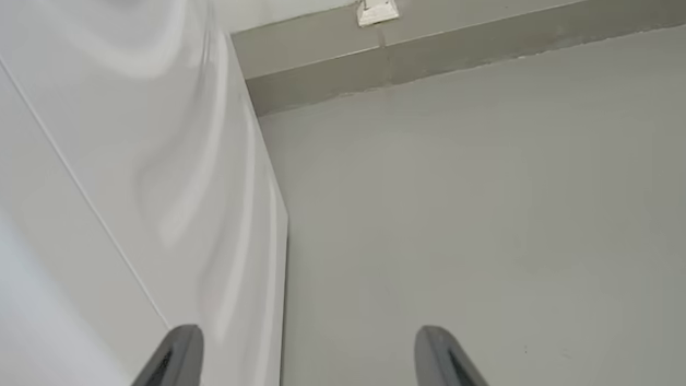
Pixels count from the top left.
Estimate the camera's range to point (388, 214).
~0.685 meters

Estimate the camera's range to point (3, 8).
~0.203 meters

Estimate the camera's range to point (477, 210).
~0.658 meters

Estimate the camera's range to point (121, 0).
~0.316 meters

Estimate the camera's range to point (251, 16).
~1.034 meters

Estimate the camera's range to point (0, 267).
~0.192 meters

